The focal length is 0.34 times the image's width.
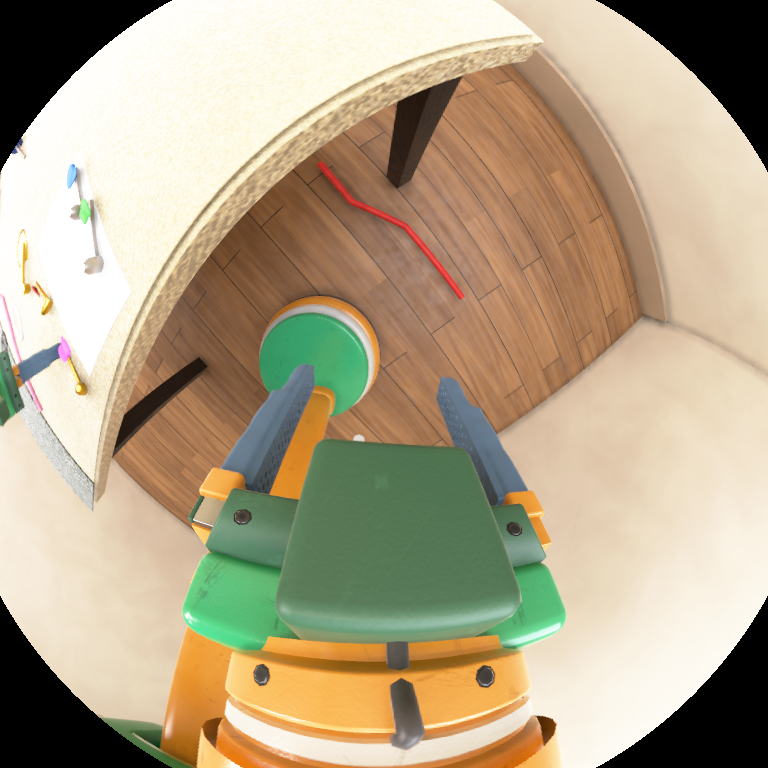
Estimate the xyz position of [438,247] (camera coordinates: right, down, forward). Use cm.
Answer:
(18.6, -46.6, 80.8)

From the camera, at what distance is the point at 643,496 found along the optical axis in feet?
1.59

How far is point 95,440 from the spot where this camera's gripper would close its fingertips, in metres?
0.51

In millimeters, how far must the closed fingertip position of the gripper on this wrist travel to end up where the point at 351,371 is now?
624

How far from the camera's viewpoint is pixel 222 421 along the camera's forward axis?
3.578 ft

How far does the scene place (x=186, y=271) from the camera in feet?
0.64

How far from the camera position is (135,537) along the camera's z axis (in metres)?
1.08

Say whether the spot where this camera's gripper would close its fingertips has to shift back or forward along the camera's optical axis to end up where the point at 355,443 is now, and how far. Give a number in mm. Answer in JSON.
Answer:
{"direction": "back", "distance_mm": 120}

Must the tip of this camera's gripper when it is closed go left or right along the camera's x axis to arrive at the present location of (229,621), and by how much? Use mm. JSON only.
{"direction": "left", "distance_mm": 23}

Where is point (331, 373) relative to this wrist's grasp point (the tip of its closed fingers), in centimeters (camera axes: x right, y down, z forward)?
(-15.4, -3.1, 61.7)

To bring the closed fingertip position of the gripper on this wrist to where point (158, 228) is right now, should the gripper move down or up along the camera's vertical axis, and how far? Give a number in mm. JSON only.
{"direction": "up", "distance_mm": 139}

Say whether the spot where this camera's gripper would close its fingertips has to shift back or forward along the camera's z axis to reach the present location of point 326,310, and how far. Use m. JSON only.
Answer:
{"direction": "forward", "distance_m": 0.574}

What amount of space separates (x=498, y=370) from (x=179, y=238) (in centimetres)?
108.2

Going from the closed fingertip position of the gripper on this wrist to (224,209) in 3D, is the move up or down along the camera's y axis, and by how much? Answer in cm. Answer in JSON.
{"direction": "up", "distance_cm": 14.7}

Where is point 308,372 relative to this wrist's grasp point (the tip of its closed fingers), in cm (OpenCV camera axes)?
(-4.0, -0.6, -1.8)

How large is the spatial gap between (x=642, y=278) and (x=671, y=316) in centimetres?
24.2

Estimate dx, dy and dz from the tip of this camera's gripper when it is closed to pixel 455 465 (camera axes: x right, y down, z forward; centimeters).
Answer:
(1.8, 1.6, -12.3)

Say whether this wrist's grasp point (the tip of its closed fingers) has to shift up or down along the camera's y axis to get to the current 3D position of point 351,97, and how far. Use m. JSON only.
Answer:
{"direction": "up", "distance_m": 0.223}

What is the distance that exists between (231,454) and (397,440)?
3.616ft

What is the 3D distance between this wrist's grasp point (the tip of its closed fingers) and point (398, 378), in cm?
85.5
